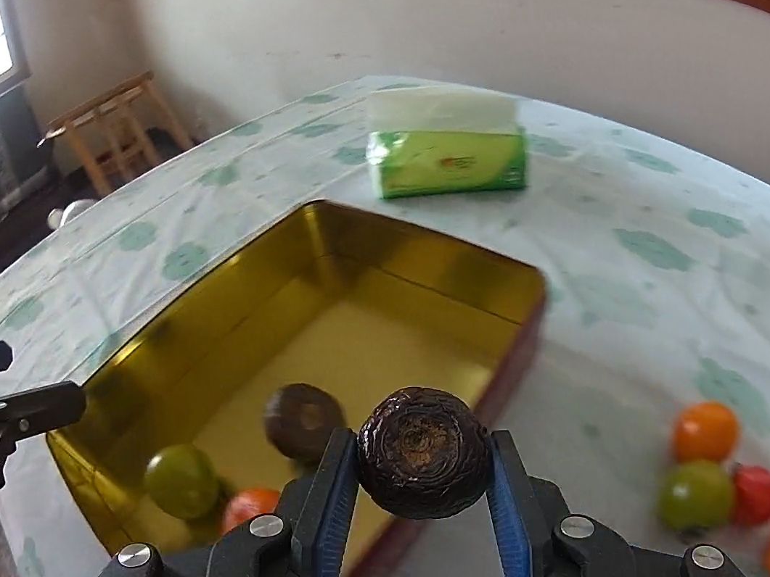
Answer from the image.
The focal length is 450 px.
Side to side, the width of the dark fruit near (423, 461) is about 32 mm.
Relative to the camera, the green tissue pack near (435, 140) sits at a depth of 349 mm.
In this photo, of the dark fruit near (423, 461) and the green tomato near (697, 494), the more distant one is the green tomato.
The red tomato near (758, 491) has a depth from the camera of 153 mm.
